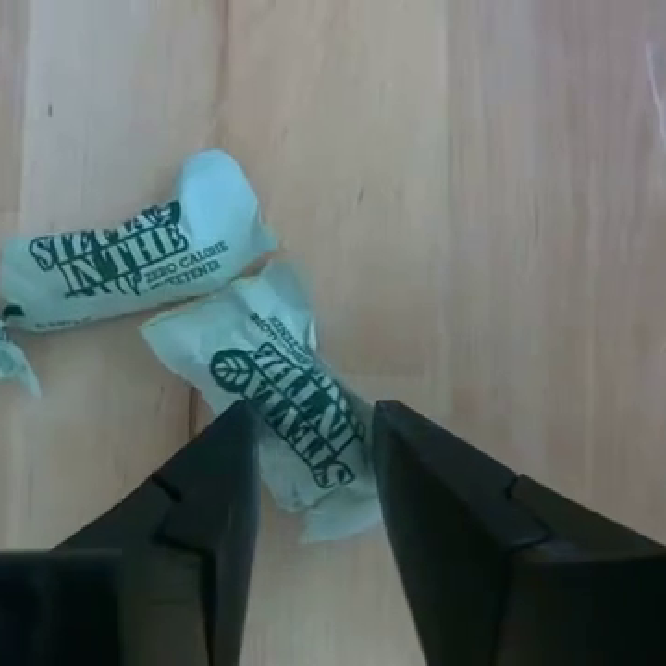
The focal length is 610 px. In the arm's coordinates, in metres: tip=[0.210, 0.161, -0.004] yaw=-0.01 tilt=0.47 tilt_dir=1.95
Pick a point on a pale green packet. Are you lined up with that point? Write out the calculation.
Pale green packet: pixel (235, 341)
Where the gripper would land: (330, 431)
Offset right in the picture ≈ -0.017 m
Offset up in the picture ≈ 0.016 m
Picture right, in the arm's axes = (cos(yaw), sin(yaw)) = (cos(-0.01), sin(-0.01)) = (1.000, -0.010)
Picture up, in the arm's axes = (-sin(yaw), cos(yaw)) = (0.010, 1.000)
Move = offset right × picture right + offset up × picture up = -0.017 × (1.000, -0.010) + 0.016 × (0.010, 1.000) = (-0.017, 0.016) m
New position = tip + move = (0.210, 0.161) + (-0.017, 0.016) = (0.193, 0.177) m
Distance to move = √((-0.017)² + 0.016²) = 0.023 m
Lined up (within 0.02 m)? 0.023 ≥ 0.02, so no
